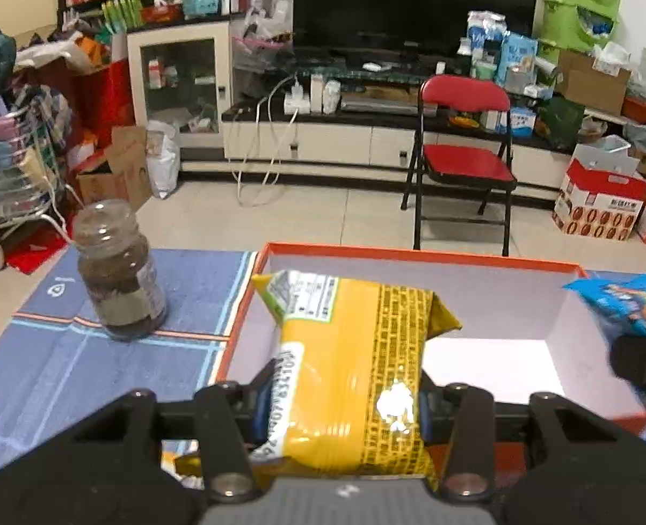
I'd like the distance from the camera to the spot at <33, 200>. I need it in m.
around 1.082 meters
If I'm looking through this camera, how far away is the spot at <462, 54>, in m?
around 1.340 meters
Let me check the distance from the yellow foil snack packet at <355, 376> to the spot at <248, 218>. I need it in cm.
around 131.3 centimeters
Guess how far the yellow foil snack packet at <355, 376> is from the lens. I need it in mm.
around 111 millimeters
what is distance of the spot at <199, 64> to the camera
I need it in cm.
around 147.9 centimeters
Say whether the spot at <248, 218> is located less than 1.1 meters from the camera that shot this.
no
